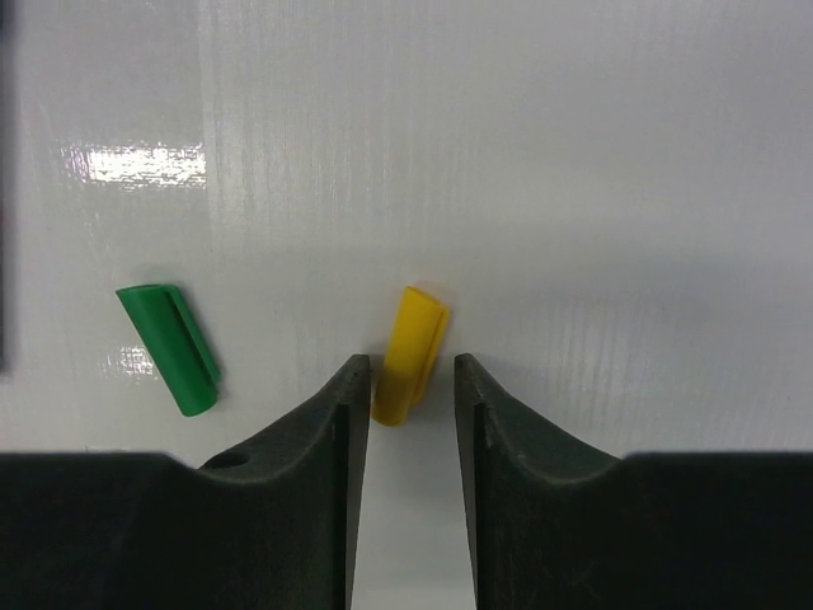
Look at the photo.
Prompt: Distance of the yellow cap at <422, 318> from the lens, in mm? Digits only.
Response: 137

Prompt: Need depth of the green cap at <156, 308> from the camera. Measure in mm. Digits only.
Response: 138

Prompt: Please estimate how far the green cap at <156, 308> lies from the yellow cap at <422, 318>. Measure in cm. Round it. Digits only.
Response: 7

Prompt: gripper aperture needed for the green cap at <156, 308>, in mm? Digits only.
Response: 14

